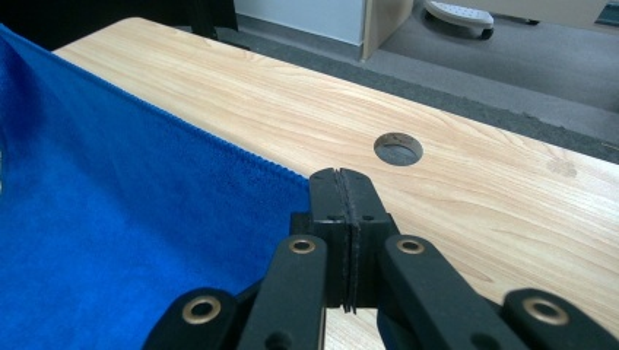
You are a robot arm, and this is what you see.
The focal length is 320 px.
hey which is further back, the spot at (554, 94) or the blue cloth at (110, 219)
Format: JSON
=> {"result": "spot at (554, 94)"}
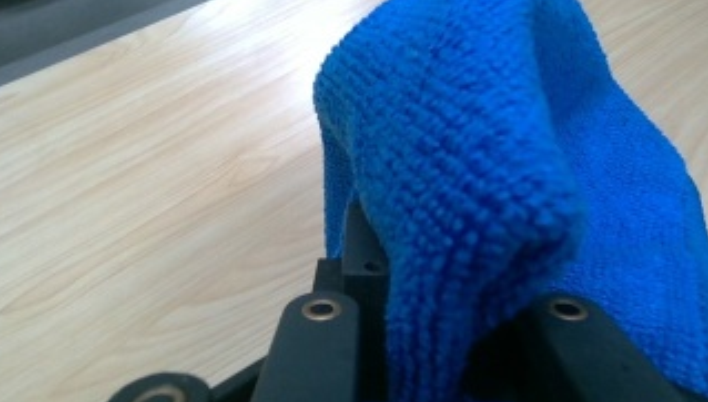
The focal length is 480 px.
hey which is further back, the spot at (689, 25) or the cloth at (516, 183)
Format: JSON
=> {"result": "spot at (689, 25)"}
